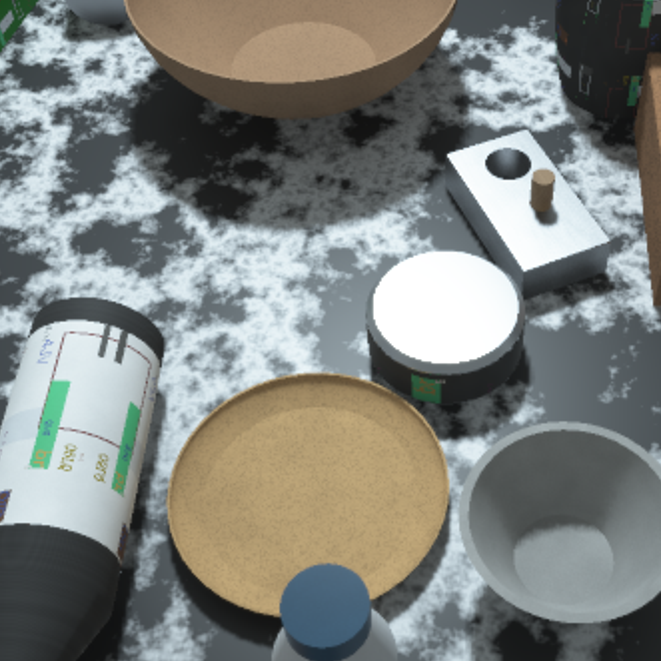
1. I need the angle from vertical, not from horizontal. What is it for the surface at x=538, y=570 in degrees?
90
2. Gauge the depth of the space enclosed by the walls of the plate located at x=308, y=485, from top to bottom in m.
0.010
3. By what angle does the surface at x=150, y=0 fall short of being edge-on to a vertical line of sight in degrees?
28
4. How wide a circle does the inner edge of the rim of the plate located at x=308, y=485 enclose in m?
0.135
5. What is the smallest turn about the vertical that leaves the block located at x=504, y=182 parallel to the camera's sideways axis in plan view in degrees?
69
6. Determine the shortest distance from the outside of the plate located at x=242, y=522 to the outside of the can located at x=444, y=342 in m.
0.007
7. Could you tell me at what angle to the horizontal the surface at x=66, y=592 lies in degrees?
50
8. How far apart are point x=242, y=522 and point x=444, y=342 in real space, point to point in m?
0.135
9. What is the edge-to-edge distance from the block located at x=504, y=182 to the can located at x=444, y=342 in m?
0.011
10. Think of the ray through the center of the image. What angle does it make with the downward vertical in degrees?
39
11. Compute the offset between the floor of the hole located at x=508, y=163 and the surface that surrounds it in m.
0.024
